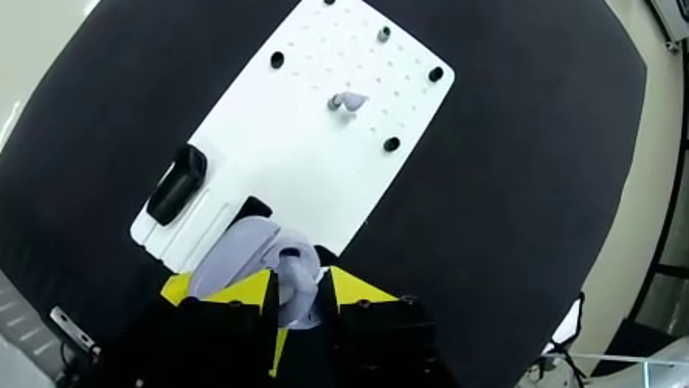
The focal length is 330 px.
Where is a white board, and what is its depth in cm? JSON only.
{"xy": [315, 160], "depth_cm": 26.9}
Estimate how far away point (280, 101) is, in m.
0.270
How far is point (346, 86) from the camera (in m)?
0.276
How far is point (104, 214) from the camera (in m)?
0.254
